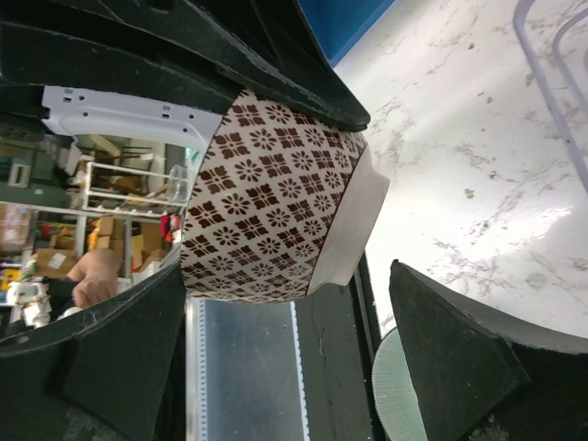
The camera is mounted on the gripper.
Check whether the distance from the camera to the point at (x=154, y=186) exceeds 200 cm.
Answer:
Yes.
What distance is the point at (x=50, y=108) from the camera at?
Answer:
The range from the camera to the point at (x=50, y=108) is 39 cm.
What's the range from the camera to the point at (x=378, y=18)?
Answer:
Relative to the camera, the point at (x=378, y=18) sits at a depth of 46 cm.
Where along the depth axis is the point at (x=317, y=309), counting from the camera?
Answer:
Seen from the camera, the point at (x=317, y=309) lies at a depth of 48 cm.
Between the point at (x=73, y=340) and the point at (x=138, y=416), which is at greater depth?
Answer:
Of the point at (x=73, y=340) and the point at (x=138, y=416), the more distant from the viewpoint is the point at (x=138, y=416).
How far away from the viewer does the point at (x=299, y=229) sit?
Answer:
Relative to the camera, the point at (x=299, y=229) sits at a depth of 13 cm.
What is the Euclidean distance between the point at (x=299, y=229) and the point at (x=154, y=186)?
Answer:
The point at (x=299, y=229) and the point at (x=154, y=186) are 455 cm apart.
